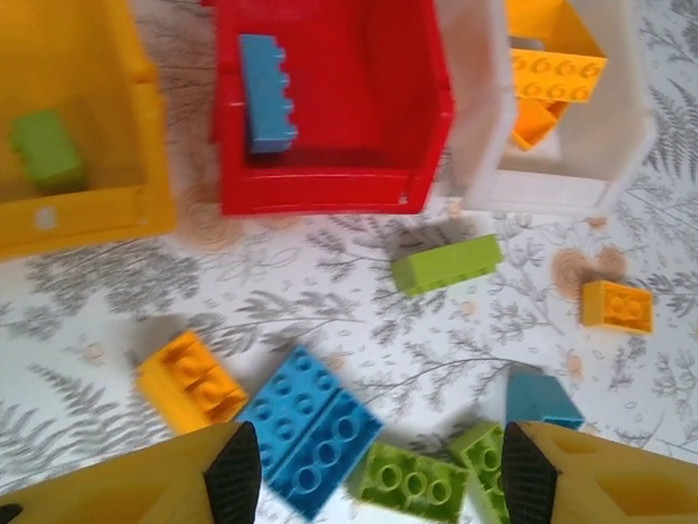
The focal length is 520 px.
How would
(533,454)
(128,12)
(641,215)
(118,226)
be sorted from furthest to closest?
1. (641,215)
2. (118,226)
3. (128,12)
4. (533,454)

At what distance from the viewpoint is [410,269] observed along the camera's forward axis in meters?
0.301

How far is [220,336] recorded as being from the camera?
0.942 feet

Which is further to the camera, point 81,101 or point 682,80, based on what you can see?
point 682,80

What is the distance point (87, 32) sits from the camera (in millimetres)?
292

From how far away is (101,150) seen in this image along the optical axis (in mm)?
283

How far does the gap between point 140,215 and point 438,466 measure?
0.210 m

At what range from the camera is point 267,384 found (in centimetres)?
27.2

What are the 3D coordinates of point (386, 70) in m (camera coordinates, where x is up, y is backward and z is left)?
(0.120, -0.320, -0.024)

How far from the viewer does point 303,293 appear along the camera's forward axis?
307 millimetres

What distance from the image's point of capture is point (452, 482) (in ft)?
0.969

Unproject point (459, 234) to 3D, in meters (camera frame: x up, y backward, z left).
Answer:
(0.019, -0.349, -0.076)

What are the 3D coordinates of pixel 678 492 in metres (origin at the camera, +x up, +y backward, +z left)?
(-0.030, -0.064, -0.043)

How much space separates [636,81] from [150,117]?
297mm

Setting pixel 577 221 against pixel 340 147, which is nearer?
pixel 340 147

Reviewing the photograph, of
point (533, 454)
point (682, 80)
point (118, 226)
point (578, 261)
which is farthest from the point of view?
point (682, 80)

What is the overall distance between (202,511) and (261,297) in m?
0.233

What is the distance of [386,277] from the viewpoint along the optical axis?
1.068 ft

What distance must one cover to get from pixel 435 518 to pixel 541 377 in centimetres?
11.4

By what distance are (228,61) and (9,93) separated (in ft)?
0.423

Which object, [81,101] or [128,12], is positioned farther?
[81,101]

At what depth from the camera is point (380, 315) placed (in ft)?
1.048
